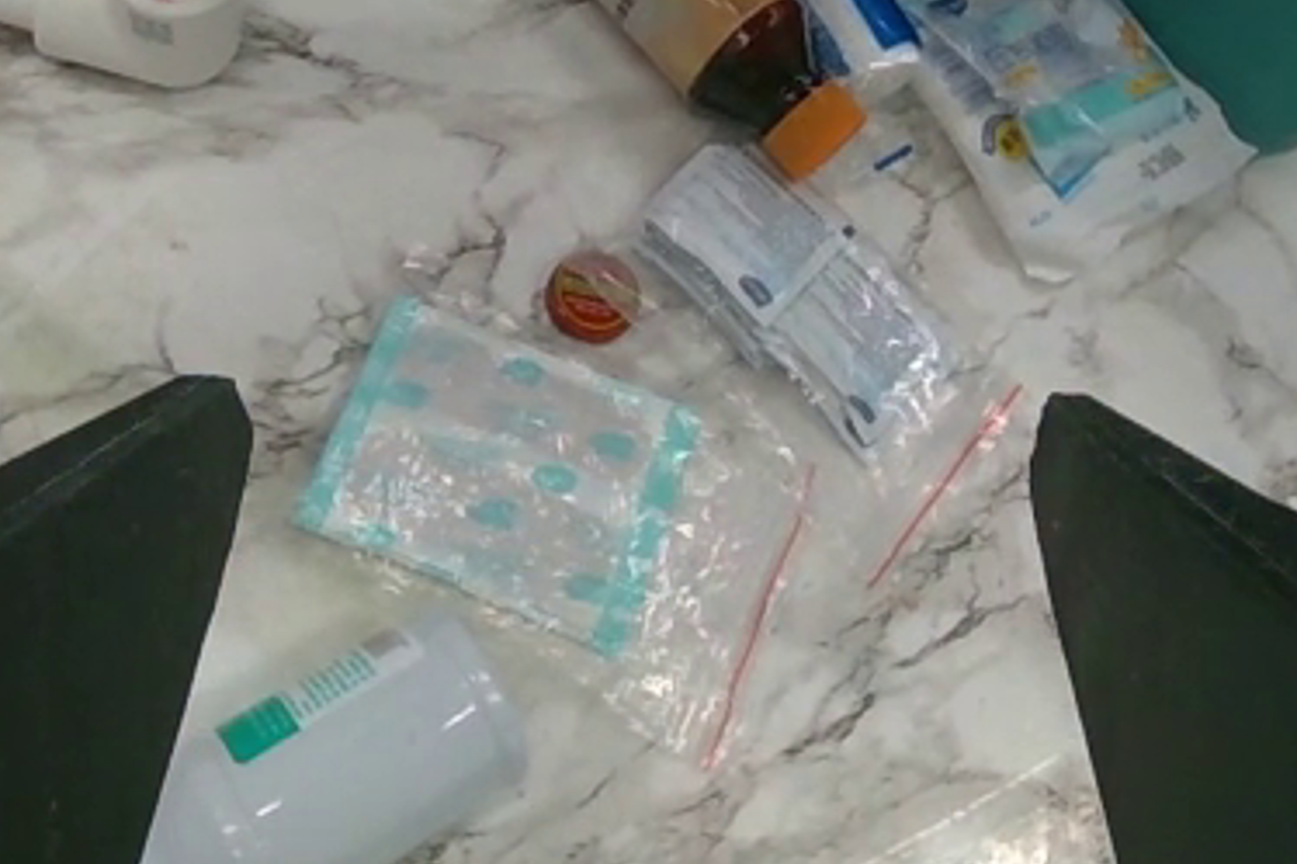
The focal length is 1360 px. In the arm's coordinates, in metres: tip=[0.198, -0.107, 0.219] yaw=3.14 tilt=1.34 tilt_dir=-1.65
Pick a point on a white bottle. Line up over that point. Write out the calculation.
White bottle: at (362, 761)
Spot straight below the gripper: (417, 665)
Offset right in the picture: about -0.010 m
Offset up in the picture: about -0.020 m
Picture right, in the arm's axes = (cos(yaw), sin(yaw)) = (cos(3.14), sin(3.14)) = (-1.000, 0.002)
Picture up, in the arm's axes = (-sin(yaw), cos(yaw)) = (-0.002, -1.000)
Move = offset right * picture right + offset up * picture up = -0.010 * (-1.000, 0.002) + (-0.020) * (-0.002, -1.000) = (0.010, 0.020) m
New position = tip + move = (0.198, -0.107) + (0.010, 0.020) = (0.208, -0.087) m
Distance to move = sqrt(0.010^2 + 0.020^2) = 0.022 m
Lined up already (within 0.02 m)? 0.022 >= 0.02, so no
